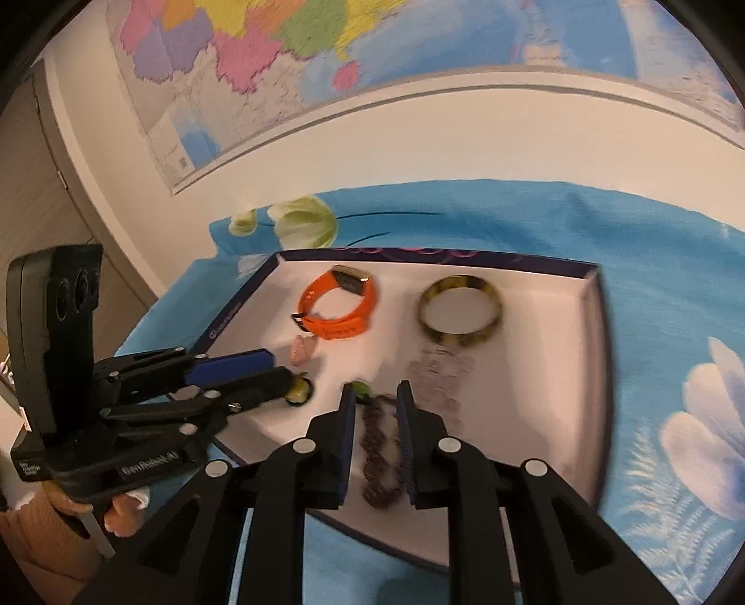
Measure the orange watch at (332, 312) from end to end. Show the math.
True size ≈ 6.2 cm
Edge pixels: (322, 338), (352, 267)
Size in the image = √((352 - 322)² + (338 - 267)²) = 77 px
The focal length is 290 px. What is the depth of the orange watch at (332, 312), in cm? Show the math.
Distance from the camera = focal length × true size / size in the image = 290 × 6.2 / 77 = 23.4 cm
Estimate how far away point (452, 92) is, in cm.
18.6
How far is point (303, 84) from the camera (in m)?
0.224
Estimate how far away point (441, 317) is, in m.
0.197
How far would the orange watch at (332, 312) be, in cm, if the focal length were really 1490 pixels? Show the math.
Distance from the camera = focal length × true size / size in the image = 1490 × 6.2 / 77 = 120.0 cm
